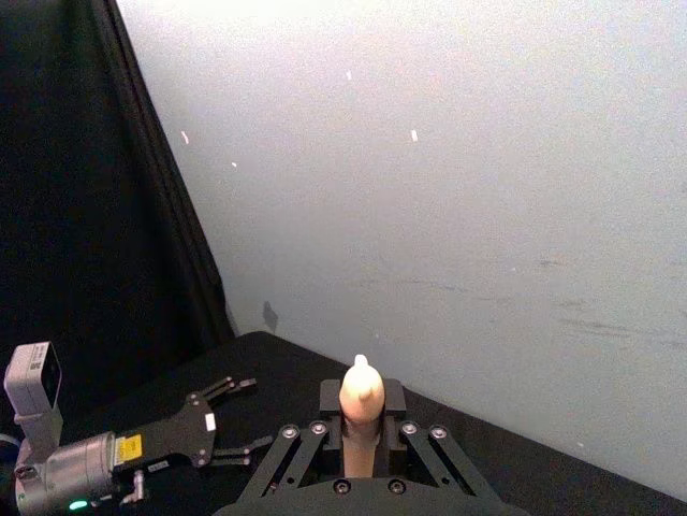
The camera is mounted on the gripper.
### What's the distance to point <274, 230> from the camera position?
About 761 mm from the camera.

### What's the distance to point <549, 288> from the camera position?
About 407 mm from the camera.

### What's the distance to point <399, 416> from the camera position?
About 144 mm from the camera.

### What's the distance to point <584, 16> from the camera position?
About 307 mm from the camera.

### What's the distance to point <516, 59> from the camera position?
About 353 mm from the camera.

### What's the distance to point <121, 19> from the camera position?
About 927 mm from the camera.

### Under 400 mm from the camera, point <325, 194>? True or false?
False.

